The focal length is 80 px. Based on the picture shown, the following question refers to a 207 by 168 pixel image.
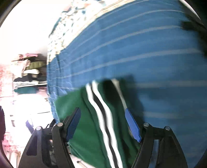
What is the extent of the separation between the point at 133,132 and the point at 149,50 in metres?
0.16

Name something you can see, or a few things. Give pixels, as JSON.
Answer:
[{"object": "green garment", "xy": [90, 131]}]

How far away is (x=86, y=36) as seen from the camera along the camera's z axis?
0.28 metres

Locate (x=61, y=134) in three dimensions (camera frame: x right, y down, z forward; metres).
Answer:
(-0.040, 0.046, 0.061)

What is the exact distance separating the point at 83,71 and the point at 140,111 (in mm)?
239

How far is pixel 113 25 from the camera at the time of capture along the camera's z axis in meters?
0.19

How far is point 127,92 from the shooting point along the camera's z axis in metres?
0.18

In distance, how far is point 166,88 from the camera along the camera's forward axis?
122 mm

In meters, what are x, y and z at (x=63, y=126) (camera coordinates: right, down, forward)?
(-0.041, 0.041, 0.070)

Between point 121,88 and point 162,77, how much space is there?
10.1cm

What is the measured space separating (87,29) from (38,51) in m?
1.51

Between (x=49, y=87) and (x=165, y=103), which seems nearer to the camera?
(x=165, y=103)

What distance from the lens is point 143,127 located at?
0.221 ft

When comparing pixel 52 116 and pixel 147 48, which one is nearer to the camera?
pixel 147 48

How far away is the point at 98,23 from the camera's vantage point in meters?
0.23

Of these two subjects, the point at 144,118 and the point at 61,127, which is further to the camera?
the point at 144,118

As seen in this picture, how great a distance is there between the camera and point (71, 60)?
1.230 ft

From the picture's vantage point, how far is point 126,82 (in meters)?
0.19
